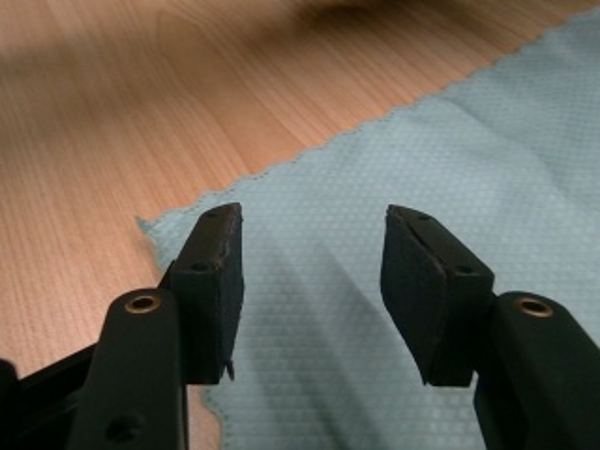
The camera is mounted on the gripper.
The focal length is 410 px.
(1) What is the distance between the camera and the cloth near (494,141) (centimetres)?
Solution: 15 centimetres
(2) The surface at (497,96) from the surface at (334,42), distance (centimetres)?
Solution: 7 centimetres
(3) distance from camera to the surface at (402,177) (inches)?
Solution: 6 inches
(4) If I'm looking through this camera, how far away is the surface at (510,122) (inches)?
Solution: 6 inches
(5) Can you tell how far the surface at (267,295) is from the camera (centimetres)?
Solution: 12 centimetres
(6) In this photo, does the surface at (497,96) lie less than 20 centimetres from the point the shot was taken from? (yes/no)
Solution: yes
